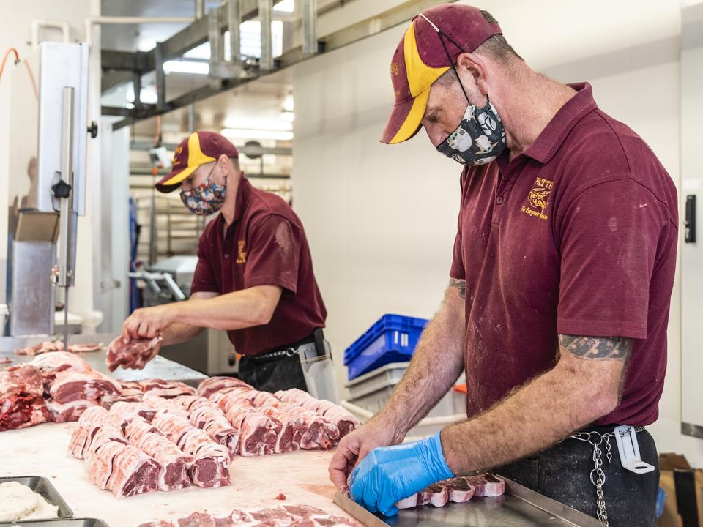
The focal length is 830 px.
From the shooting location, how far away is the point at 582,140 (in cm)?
205

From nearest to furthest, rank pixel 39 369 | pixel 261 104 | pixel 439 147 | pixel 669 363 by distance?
pixel 439 147, pixel 39 369, pixel 669 363, pixel 261 104

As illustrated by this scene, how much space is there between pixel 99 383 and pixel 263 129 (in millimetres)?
13720

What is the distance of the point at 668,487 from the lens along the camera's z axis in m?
3.94

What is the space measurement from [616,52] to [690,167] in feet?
2.63

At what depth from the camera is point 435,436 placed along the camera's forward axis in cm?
205

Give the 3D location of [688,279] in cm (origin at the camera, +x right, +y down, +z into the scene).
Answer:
(158, 7, 396)

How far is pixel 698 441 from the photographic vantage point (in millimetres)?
4053

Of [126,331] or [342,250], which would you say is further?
[342,250]

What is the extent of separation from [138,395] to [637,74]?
2893 millimetres

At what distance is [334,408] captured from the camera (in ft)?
9.15

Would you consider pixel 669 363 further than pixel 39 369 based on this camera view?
Yes

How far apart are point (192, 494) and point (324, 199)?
18.3 feet

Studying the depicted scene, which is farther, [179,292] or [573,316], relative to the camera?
[179,292]

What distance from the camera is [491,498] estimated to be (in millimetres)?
2079

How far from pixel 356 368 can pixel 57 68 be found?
2.36 meters

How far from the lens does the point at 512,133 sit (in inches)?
87.1

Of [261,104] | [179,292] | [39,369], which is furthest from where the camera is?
[261,104]

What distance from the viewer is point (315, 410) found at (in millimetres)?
2787

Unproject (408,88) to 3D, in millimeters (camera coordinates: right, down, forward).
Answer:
(153, -468, 2223)

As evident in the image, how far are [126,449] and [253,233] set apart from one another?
5.93 ft

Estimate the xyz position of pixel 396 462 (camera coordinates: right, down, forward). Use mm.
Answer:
(106, 469, 1959)

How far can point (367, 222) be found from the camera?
6.84 meters
